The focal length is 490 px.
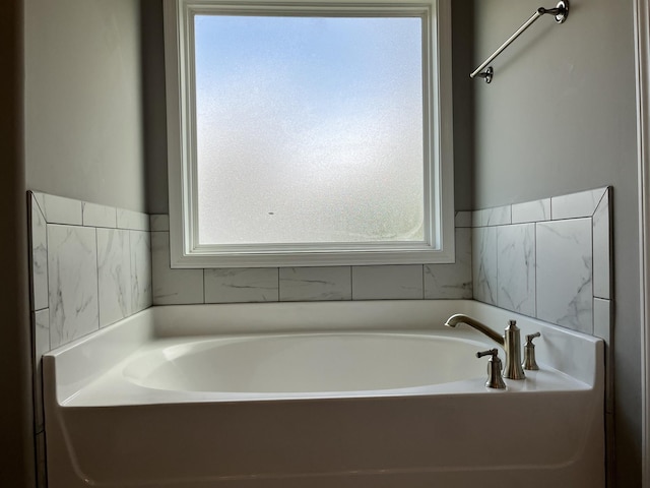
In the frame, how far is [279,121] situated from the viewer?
7.62 ft

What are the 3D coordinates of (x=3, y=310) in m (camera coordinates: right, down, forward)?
(-0.76, 0.16, 1.16)

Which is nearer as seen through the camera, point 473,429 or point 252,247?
point 473,429

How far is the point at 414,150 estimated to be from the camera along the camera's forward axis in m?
2.36

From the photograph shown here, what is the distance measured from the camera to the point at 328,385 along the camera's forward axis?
211cm

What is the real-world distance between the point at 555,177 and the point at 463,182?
75 cm

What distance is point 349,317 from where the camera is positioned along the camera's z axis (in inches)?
88.7

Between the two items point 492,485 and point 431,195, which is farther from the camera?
point 431,195

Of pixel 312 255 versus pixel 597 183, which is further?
pixel 312 255

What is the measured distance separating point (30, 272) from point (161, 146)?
1.13 metres

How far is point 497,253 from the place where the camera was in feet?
6.53

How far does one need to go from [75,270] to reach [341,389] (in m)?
1.18

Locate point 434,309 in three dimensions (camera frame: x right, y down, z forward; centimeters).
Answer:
(51, 31, 227)

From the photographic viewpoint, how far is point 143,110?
2.17m

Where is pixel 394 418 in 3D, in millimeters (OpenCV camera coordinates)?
(179, 448, 1257)

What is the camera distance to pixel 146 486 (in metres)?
1.22

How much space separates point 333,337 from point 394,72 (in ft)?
4.22

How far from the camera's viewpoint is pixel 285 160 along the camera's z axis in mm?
2322

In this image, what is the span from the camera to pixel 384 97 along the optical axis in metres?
2.36

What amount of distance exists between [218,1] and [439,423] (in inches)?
79.0

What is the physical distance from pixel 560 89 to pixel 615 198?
438 millimetres
